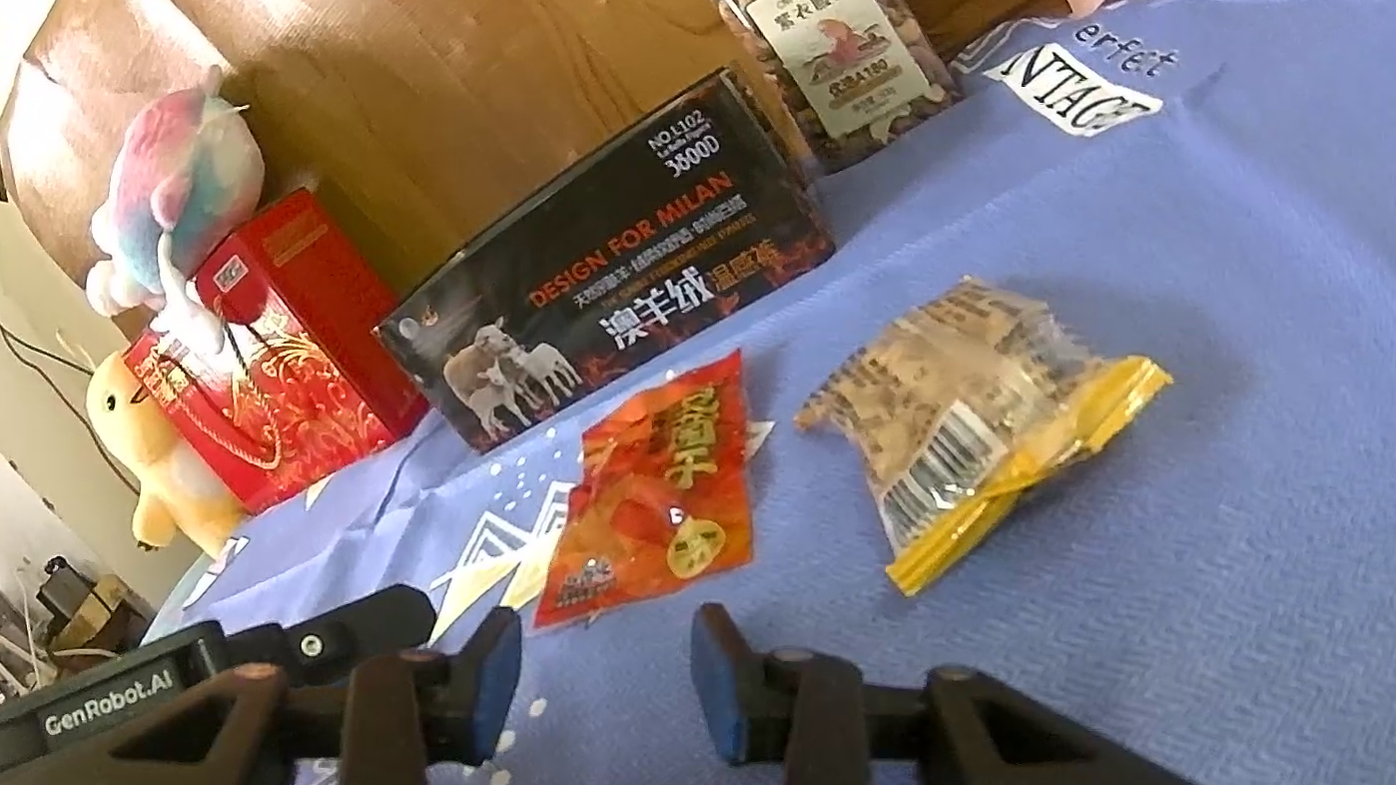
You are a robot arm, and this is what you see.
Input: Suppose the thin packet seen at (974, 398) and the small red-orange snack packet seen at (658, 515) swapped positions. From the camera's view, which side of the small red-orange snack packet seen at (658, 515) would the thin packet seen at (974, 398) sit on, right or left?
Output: left
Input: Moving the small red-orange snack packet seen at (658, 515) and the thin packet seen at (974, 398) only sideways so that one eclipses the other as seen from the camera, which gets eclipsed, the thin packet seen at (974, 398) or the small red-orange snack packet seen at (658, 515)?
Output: the small red-orange snack packet
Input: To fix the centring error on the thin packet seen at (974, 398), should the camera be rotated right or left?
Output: right
